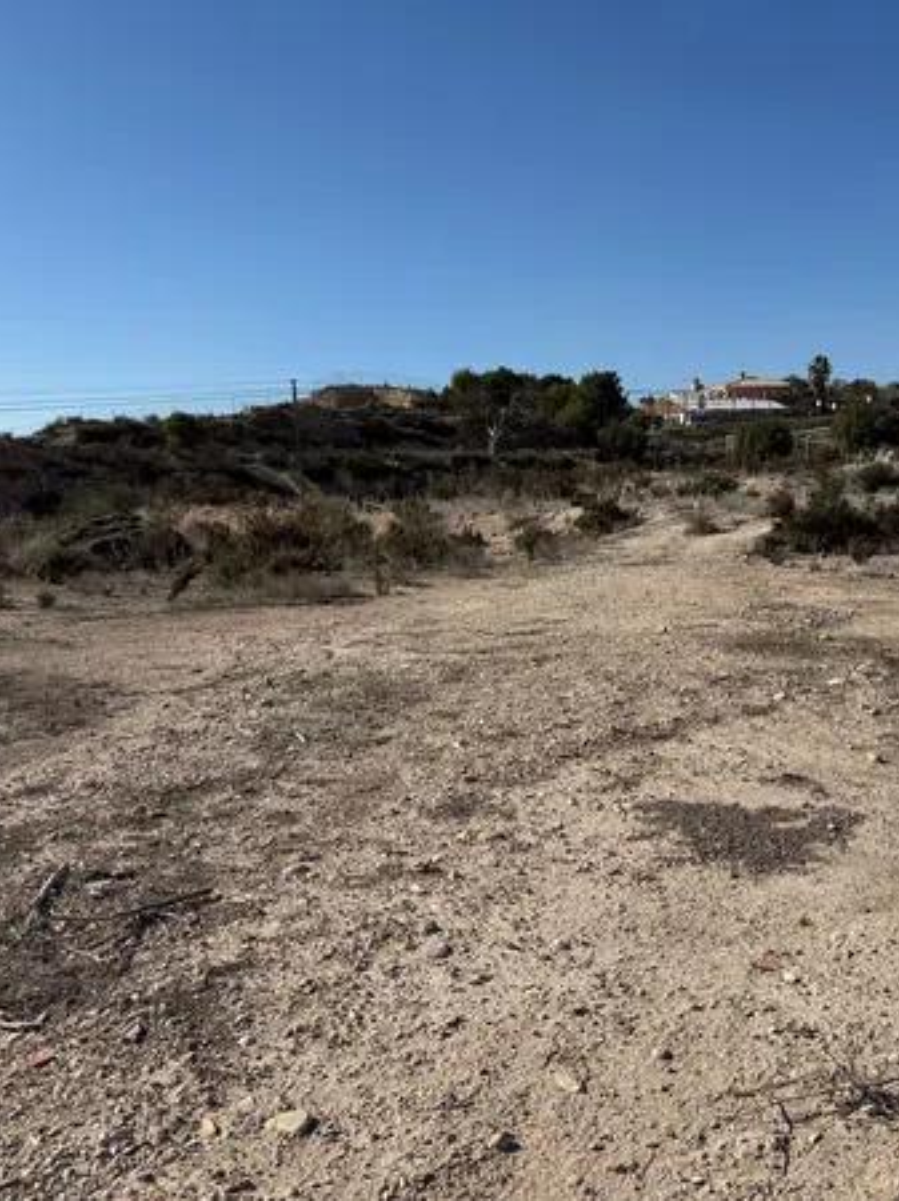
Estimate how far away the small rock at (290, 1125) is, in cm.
383.7
